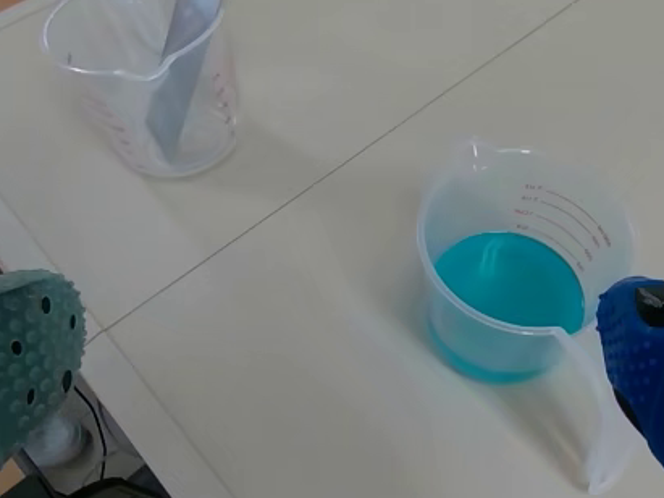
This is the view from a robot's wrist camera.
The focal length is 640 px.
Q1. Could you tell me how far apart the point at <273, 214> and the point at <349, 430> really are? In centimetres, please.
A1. 13.6

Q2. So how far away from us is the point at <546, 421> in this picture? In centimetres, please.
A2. 30.0

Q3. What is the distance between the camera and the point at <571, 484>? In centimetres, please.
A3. 28.4

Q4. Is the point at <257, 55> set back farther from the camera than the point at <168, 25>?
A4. yep

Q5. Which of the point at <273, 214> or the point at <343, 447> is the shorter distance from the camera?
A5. point at <343, 447>

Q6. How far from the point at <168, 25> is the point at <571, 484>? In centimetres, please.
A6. 33.6

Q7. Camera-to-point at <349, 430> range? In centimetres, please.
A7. 30.7

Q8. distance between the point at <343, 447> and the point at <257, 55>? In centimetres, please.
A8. 27.5

